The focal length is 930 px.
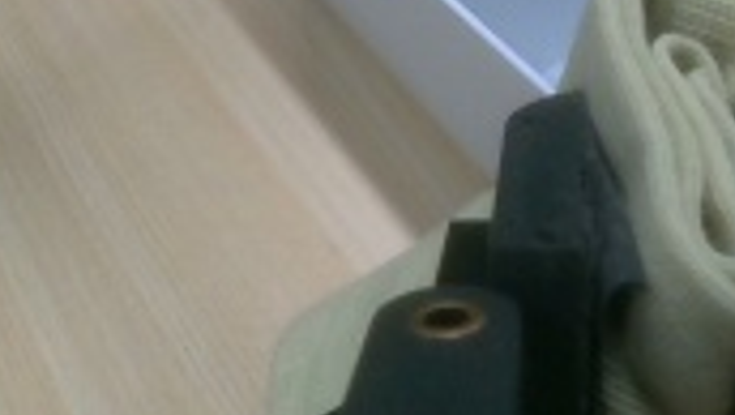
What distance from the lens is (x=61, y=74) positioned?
13.84 inches

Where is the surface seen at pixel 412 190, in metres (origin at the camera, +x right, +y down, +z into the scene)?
(0.015, -0.006, 0.294)

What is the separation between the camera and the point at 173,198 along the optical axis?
1.014ft

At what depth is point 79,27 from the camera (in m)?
0.366

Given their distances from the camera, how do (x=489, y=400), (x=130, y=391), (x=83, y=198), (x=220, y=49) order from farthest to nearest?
(x=220, y=49) → (x=83, y=198) → (x=130, y=391) → (x=489, y=400)

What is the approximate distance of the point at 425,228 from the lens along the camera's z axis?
0.284 m

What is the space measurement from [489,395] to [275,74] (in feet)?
0.922

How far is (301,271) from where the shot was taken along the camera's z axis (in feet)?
0.932

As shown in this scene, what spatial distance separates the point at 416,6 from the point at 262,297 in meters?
0.095

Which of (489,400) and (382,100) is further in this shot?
(382,100)

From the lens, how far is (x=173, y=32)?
35.6 centimetres

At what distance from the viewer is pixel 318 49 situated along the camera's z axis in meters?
0.338

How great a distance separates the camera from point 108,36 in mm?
360

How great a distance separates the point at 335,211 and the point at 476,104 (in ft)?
0.212

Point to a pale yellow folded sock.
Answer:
[694, 173]

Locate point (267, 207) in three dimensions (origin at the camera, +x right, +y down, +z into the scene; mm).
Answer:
(-29, -1, 300)

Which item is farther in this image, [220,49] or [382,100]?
[220,49]

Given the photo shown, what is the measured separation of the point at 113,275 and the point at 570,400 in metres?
0.236
